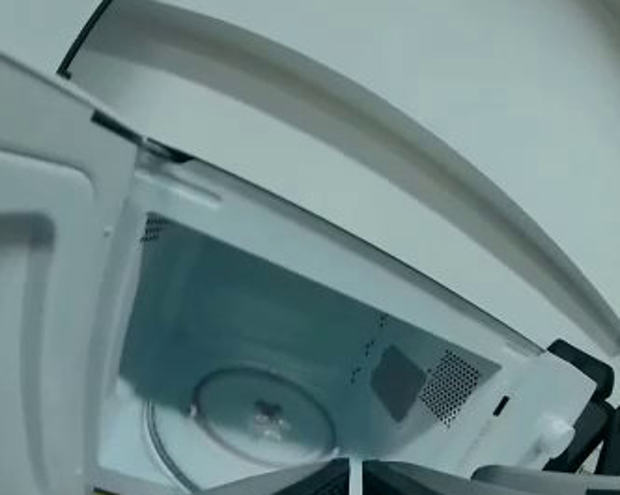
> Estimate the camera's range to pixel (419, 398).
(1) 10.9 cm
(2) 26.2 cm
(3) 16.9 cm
(2)
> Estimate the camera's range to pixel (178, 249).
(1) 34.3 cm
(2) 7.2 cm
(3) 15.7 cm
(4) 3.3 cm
(1)
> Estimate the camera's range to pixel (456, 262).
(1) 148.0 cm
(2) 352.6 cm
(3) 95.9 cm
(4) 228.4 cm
(3)
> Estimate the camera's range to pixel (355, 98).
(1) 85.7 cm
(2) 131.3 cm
(1)
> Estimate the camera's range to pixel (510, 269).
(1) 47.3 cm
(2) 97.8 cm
(2)
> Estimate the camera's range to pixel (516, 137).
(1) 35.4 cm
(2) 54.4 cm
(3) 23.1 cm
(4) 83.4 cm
(4)
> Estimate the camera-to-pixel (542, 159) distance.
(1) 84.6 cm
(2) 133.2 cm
(1)
